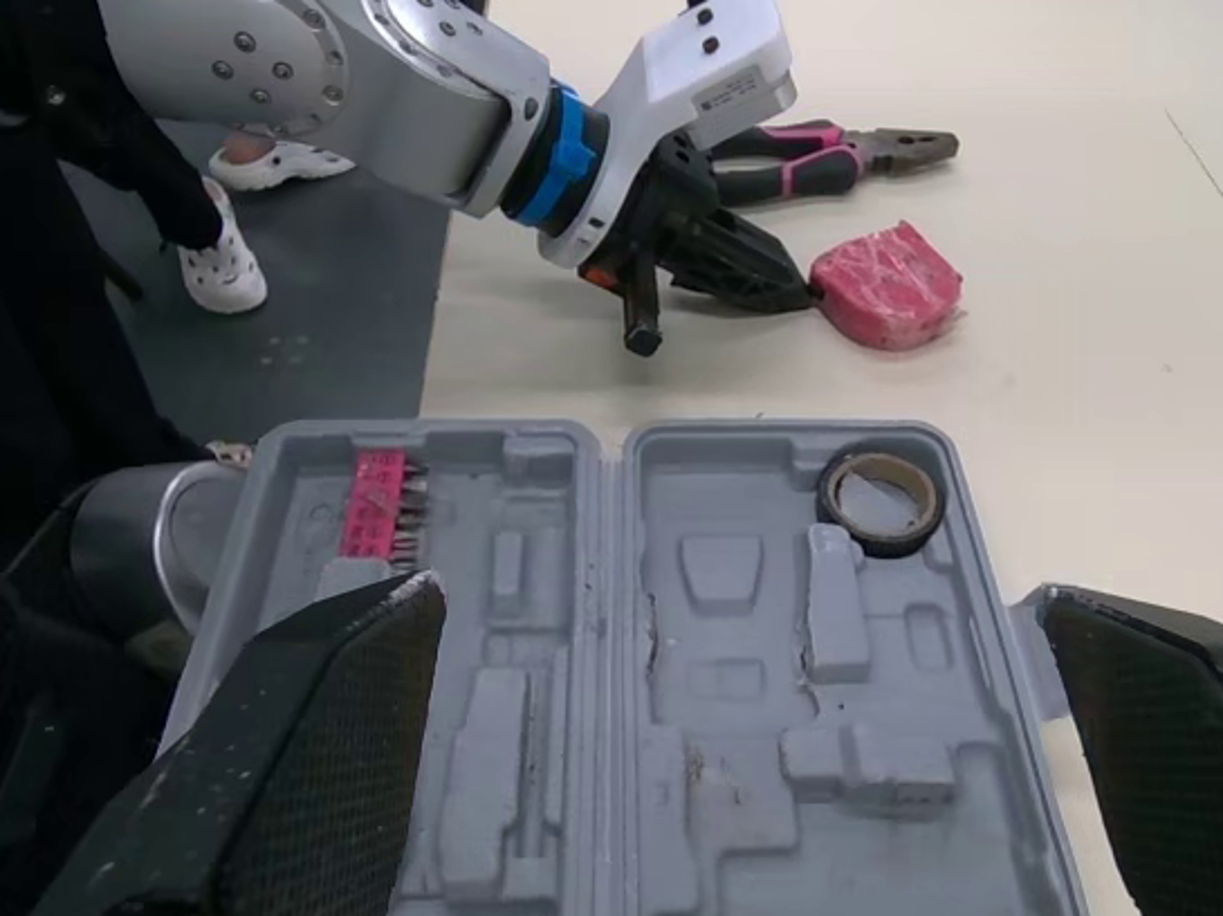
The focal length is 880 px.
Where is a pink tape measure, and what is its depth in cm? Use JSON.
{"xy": [889, 286], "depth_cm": 36.5}
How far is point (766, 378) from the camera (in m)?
0.357
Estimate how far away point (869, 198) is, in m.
0.427
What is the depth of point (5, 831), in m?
0.253
